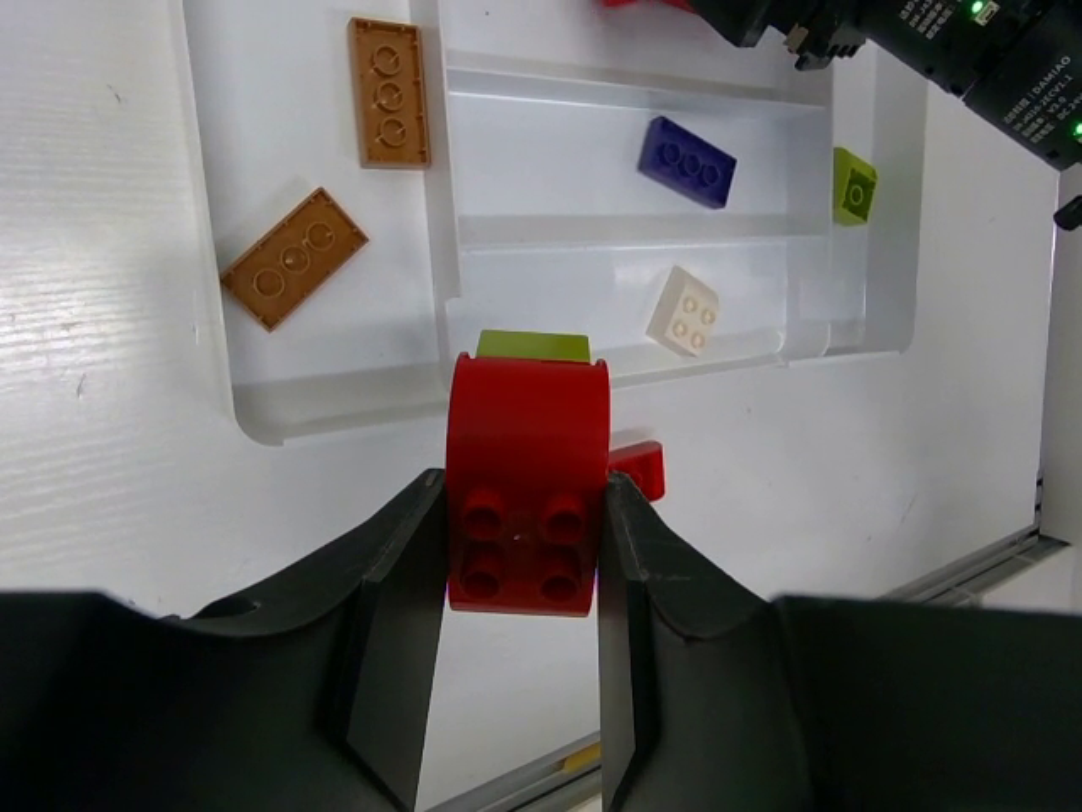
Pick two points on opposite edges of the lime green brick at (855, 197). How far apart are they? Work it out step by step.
Actual size ≈ 4.6 cm
Edge pixels: (855, 156), (855, 224)
Size in pixels = 224 - 156 = 68 px
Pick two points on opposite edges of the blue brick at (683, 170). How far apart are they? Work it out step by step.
Actual size ≈ 3.7 cm
Edge pixels: (673, 190), (701, 139)
Size in pixels = sqrt((701 - 673)^2 + (190 - 139)^2) = 58 px
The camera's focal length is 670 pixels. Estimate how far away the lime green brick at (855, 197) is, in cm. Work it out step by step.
Distance from the camera = focal length * actual size / size in pixels = 670 * 4.6 / 68 = 45.3 cm
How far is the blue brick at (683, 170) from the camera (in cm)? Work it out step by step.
Distance from the camera = focal length * actual size / size in pixels = 670 * 3.7 / 58 = 42.7 cm
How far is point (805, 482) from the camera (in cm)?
51.2
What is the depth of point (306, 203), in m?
0.299
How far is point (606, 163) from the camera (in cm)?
38.1
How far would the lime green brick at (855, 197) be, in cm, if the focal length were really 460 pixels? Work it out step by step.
Distance from the camera = focal length * actual size / size in pixels = 460 * 4.6 / 68 = 31.1 cm
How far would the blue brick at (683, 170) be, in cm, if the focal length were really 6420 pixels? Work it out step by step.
Distance from the camera = focal length * actual size / size in pixels = 6420 * 3.7 / 58 = 409.6 cm
